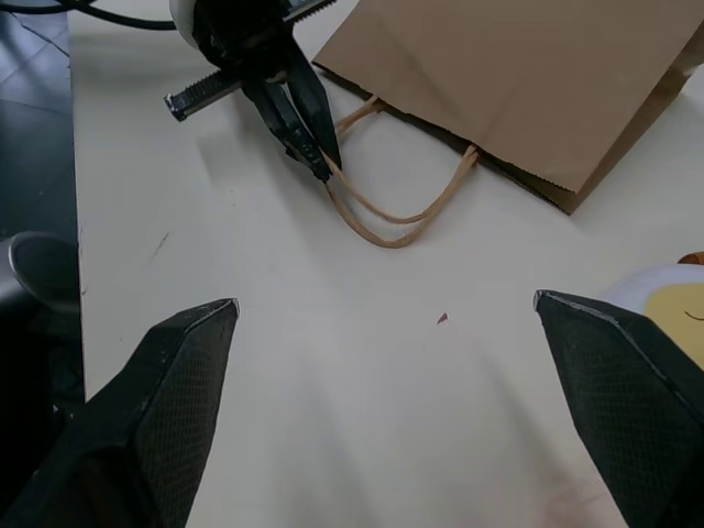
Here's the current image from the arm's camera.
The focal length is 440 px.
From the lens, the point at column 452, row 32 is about 26.2 centimeters away.
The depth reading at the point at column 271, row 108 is 21.4 centimeters.
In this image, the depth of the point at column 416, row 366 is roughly 19.3 centimeters.
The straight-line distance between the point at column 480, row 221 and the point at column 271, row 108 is 12.6 centimeters.
